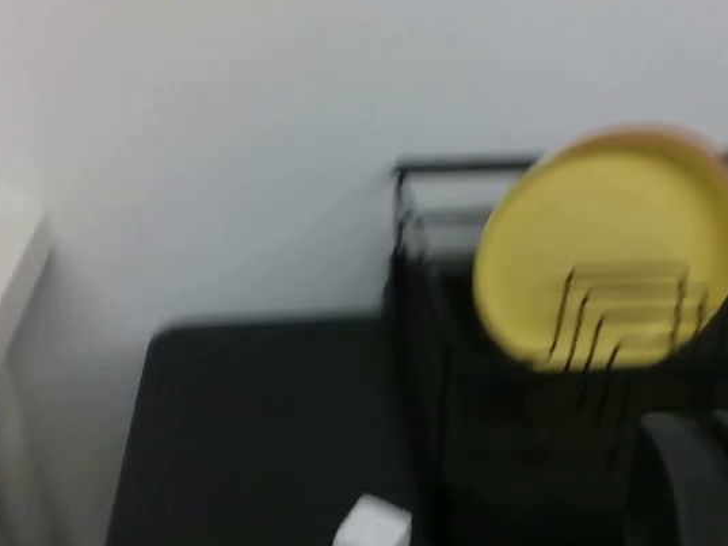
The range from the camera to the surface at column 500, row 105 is 65.0cm.
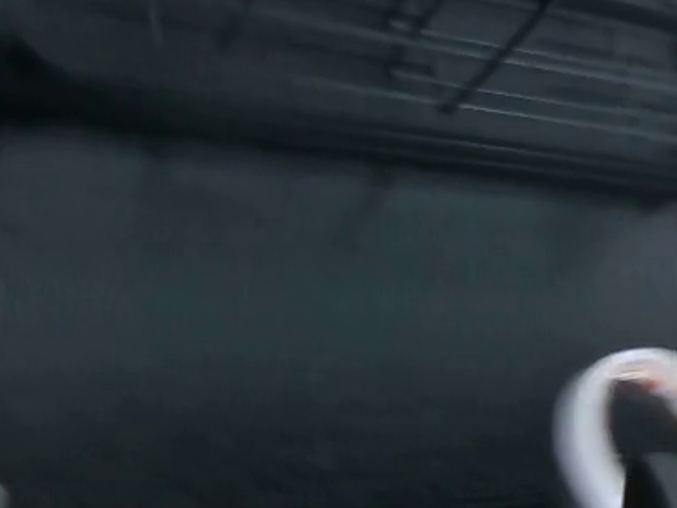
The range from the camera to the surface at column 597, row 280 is 57.9cm.
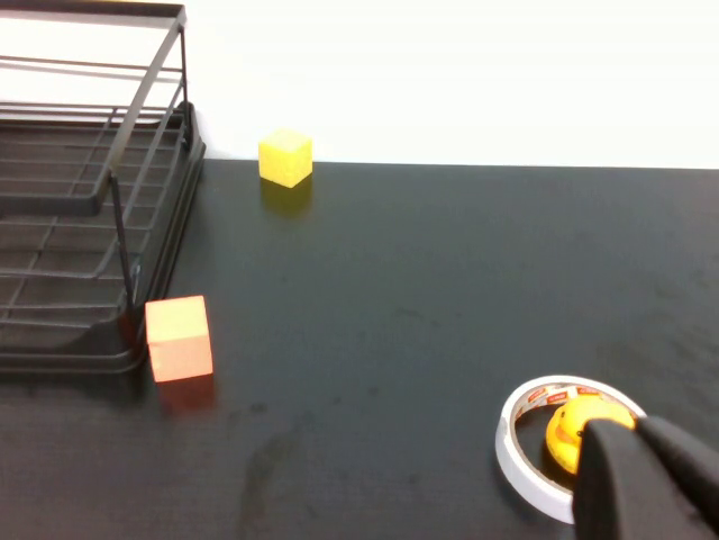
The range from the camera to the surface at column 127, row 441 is 39.4cm.
